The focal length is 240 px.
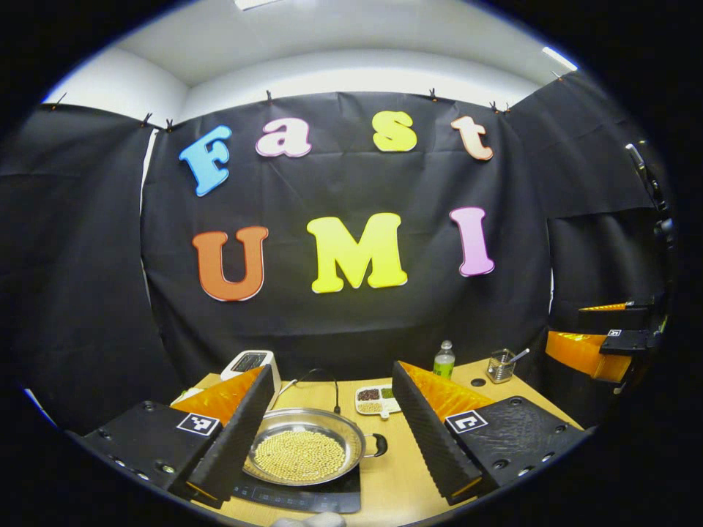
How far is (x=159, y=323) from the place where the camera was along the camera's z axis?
0.705 m

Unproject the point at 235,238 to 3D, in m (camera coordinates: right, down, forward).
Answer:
(-0.414, -0.105, 0.763)

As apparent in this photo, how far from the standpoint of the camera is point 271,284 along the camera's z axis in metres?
0.773

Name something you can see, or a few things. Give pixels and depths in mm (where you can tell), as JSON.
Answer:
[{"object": "green bottle", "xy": [444, 359], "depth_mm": 547}, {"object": "divided snack tray", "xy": [375, 397], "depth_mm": 575}, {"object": "wire cup", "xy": [500, 366]}, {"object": "pot", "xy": [307, 455]}, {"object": "black induction cooktop", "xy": [309, 498]}, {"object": "white toaster", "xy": [253, 361], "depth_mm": 579}]

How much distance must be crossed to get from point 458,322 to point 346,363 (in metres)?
0.465

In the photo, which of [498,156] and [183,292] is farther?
[498,156]

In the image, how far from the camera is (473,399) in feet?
0.274

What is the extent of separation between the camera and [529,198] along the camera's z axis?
798mm

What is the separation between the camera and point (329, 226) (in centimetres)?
79.6

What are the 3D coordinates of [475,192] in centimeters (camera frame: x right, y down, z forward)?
(51.0, -32.8, 82.5)

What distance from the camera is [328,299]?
0.792 meters

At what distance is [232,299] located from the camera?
0.756m

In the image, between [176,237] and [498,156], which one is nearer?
[176,237]

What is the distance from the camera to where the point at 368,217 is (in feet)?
2.664

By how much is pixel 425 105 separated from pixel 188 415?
1280 millimetres

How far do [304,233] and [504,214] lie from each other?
2.671 feet

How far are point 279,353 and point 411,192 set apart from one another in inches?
32.78
